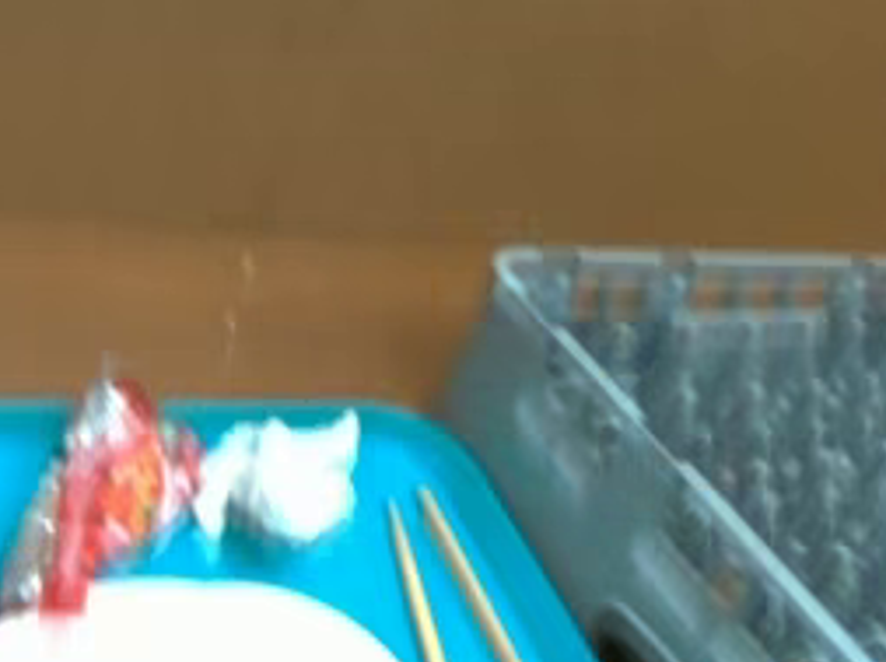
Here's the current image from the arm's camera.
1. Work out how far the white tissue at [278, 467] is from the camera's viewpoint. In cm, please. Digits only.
48.3
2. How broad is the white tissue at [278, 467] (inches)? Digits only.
2.5
